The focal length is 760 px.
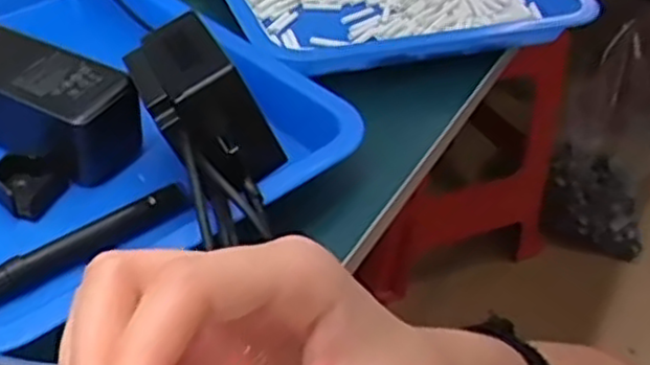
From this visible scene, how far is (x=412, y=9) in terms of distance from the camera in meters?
0.58

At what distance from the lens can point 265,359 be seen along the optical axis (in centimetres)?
22.0

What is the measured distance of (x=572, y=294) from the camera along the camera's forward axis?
1.53m

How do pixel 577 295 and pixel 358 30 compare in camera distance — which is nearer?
pixel 358 30

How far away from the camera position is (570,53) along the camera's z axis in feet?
4.46

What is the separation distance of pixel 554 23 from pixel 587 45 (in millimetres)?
849

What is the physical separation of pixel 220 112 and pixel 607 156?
132.2 cm

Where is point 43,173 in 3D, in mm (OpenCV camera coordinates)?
(-160, -5, 414)

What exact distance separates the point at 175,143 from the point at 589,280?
52.21 inches

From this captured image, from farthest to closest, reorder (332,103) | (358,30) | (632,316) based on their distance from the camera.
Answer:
(632,316), (358,30), (332,103)

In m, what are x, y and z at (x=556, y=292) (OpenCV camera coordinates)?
(0.428, 0.204, 1.519)

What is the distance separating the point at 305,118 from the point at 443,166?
130.1 cm

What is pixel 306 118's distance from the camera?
45.7cm

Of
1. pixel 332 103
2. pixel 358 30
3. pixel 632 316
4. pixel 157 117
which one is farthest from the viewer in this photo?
pixel 632 316

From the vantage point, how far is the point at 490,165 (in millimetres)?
1715

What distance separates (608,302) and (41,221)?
133.3 cm

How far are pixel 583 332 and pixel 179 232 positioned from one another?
1.29m

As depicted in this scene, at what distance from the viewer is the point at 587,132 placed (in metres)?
1.54

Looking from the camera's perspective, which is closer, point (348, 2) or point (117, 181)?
point (117, 181)

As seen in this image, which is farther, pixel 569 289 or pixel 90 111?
pixel 569 289

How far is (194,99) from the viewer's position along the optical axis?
1.195 ft

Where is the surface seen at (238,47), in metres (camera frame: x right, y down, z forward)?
(-0.057, -0.089, 0.490)

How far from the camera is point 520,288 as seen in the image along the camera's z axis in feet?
4.93
